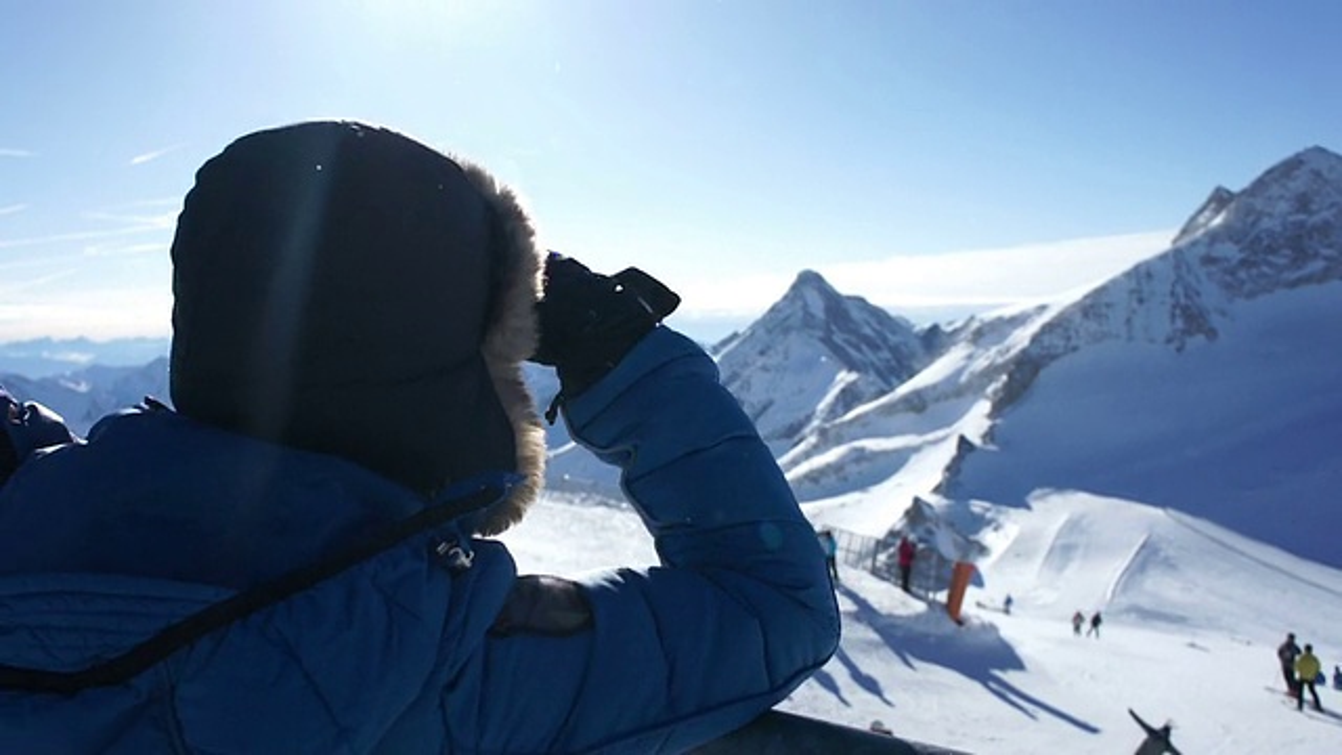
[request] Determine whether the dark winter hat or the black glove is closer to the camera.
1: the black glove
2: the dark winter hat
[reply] 2
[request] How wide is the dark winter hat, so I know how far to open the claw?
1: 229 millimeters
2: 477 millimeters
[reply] 1
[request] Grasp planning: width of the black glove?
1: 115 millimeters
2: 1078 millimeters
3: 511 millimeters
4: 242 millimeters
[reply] 1
